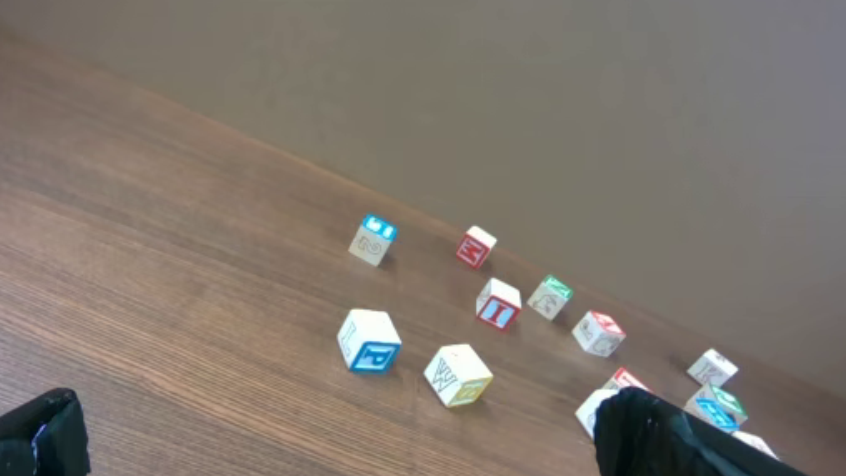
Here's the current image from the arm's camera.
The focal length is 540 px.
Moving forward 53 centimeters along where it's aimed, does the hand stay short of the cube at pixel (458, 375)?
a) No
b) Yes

a) No

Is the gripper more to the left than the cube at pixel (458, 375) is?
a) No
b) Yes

b) Yes

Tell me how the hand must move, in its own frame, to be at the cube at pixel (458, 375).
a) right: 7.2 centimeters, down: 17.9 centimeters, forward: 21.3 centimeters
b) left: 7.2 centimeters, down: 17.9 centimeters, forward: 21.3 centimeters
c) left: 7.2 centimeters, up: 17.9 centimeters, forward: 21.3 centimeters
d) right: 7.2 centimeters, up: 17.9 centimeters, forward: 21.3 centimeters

a) right: 7.2 centimeters, down: 17.9 centimeters, forward: 21.3 centimeters

